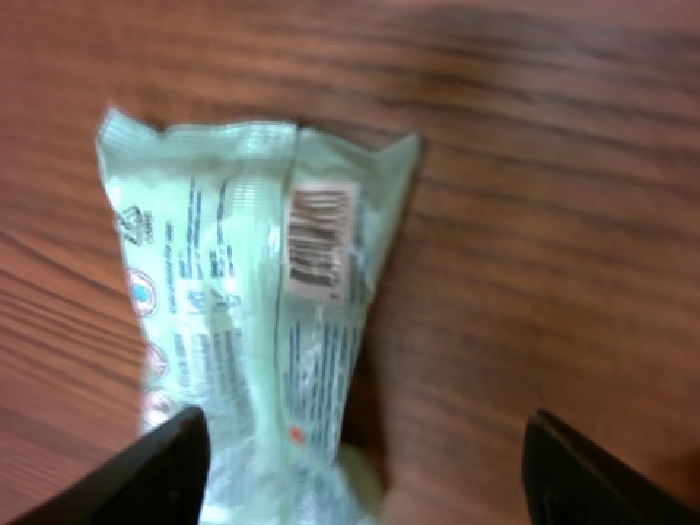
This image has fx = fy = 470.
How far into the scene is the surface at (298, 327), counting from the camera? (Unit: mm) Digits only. 132
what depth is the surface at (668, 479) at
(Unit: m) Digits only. 0.140
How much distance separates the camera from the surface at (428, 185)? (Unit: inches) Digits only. 5.1
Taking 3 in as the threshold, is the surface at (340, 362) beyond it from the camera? Yes.
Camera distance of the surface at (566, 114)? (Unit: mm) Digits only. 118
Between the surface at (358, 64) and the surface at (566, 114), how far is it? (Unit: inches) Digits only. 2.2
